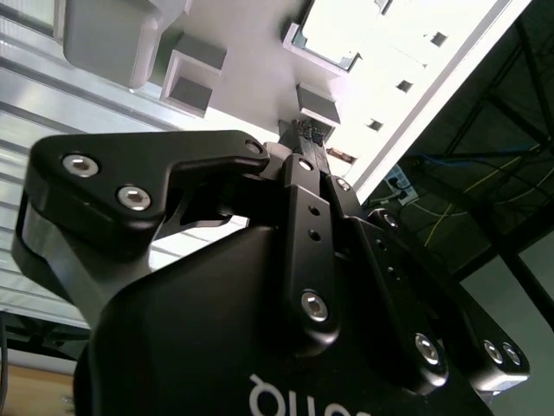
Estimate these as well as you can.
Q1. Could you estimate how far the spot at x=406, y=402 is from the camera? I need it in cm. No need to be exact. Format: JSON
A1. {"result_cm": 7}

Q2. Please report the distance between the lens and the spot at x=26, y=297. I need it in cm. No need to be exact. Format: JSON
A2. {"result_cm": 45}

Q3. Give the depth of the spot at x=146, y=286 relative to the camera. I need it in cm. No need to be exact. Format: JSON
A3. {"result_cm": 6}

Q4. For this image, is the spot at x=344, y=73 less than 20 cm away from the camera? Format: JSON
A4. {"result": false}

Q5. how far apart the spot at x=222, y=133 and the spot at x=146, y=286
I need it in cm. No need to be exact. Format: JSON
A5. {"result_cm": 7}

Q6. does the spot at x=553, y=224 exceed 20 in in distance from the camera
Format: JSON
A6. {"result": true}

